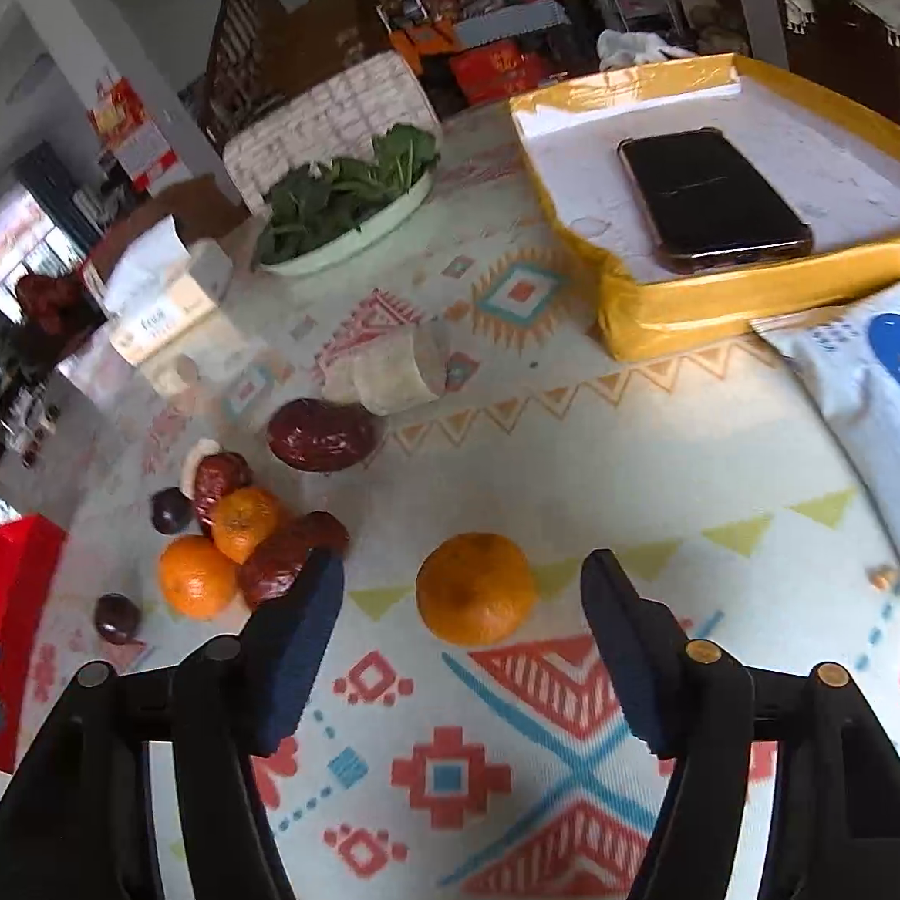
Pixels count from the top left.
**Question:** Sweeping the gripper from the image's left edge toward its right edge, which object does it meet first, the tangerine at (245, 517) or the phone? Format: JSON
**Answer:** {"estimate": "the tangerine"}

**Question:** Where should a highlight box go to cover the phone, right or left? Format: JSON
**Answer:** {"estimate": "right"}

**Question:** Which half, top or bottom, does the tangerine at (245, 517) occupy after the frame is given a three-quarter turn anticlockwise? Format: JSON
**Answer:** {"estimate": "top"}

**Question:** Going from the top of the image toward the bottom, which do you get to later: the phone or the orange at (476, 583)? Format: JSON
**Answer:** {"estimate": "the orange"}

